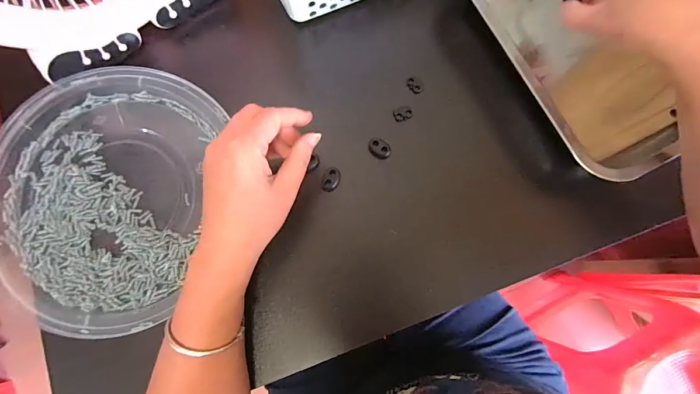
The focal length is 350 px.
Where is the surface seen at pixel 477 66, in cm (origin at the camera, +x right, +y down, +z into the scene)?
(14.7, -15.0, 40.4)

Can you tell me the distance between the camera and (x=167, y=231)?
1.062ft

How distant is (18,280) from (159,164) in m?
0.156

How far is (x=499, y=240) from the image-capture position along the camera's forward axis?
1.474 ft

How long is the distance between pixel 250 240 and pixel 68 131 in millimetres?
237

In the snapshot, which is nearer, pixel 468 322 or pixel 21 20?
pixel 21 20

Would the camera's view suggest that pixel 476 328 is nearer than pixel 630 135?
No

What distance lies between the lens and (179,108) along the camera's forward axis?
0.346 metres

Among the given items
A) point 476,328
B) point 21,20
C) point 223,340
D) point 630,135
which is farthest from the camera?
point 476,328

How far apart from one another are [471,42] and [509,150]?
5.20 inches

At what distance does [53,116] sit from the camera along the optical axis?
1.125 ft

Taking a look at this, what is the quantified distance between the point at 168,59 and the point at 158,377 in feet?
1.036

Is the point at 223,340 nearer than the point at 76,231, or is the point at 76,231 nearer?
the point at 223,340

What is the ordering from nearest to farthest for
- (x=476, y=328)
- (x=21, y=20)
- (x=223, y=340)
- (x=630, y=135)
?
(x=223, y=340)
(x=21, y=20)
(x=630, y=135)
(x=476, y=328)

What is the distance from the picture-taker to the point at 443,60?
414 mm

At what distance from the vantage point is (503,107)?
1.318ft

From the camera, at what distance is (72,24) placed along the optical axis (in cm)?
33.0

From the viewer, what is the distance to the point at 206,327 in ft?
0.809

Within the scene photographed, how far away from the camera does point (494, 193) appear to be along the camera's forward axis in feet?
1.452

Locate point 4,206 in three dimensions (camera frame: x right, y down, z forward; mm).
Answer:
(-321, 8, 326)

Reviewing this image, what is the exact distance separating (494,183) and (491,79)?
12.4 centimetres

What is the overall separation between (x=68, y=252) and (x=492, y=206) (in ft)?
1.499

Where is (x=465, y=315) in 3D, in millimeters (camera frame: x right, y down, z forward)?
(145, 149, 441)
